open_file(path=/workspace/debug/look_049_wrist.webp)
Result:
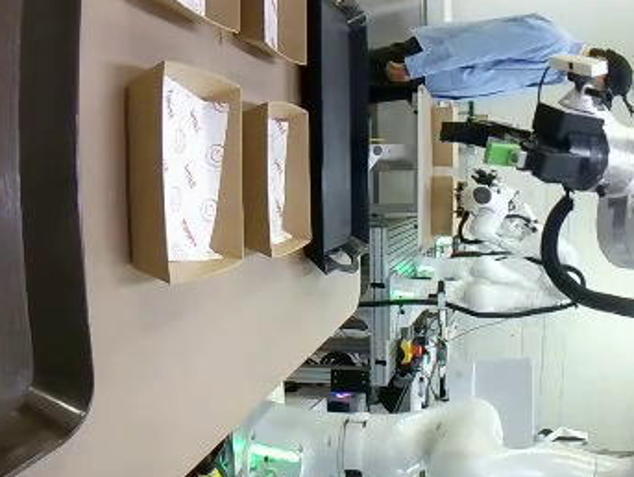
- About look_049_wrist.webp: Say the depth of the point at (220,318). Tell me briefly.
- Estimated at 585 millimetres.
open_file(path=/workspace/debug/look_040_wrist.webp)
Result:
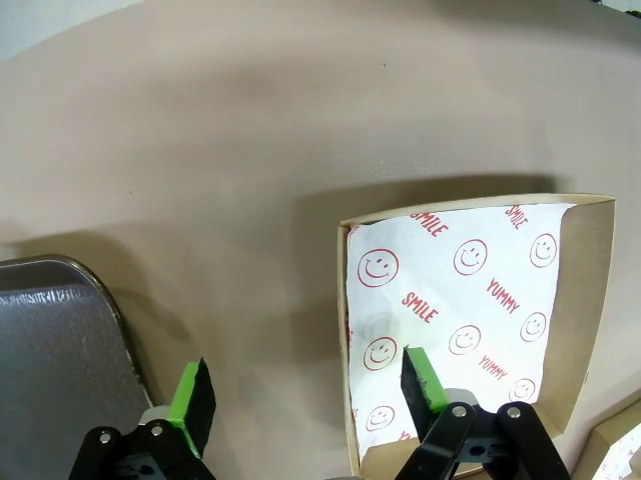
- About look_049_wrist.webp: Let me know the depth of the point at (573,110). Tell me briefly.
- Close to 703 millimetres.
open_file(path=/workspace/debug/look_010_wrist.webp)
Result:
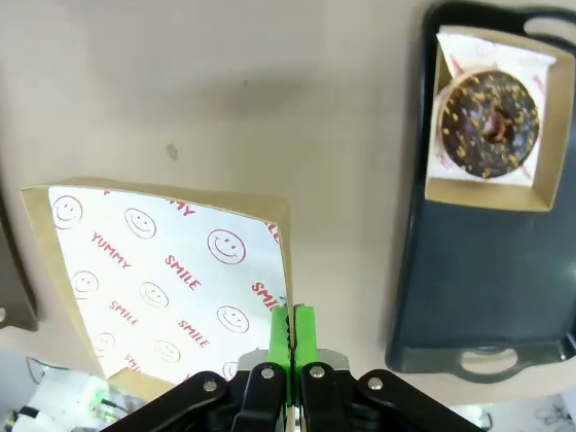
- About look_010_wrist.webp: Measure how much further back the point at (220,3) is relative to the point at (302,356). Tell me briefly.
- 175 millimetres farther.
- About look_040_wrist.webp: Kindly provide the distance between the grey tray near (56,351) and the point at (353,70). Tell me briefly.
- I'd say 206 millimetres.
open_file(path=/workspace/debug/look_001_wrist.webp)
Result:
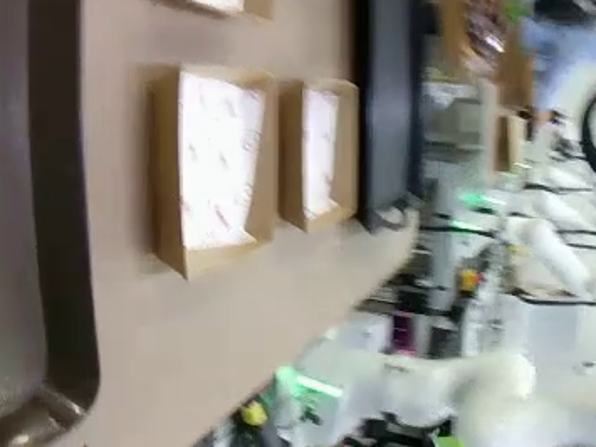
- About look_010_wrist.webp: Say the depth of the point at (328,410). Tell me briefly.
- Maybe 81 millimetres.
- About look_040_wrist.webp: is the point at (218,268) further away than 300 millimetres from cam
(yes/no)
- No.
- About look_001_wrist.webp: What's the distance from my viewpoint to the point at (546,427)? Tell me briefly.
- Estimated at 822 millimetres.
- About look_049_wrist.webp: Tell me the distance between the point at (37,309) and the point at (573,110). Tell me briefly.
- It comes to 599 millimetres.
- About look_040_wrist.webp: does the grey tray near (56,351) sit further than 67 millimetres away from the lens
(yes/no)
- Yes.
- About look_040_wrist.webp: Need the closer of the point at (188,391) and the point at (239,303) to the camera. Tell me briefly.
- The point at (188,391) is closer.
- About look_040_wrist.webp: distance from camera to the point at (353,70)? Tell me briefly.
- That's 138 millimetres.
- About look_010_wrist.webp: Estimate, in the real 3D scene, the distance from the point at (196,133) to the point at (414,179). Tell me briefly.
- Roughly 200 millimetres.
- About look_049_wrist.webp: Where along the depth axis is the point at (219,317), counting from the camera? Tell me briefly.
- It's about 580 millimetres away.
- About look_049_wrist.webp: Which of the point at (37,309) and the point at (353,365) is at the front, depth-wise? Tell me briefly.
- Closer: the point at (37,309)
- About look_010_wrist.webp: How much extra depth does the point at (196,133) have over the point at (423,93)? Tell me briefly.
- 60 millimetres more distance.
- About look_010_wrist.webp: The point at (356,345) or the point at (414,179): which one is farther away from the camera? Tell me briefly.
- the point at (356,345)
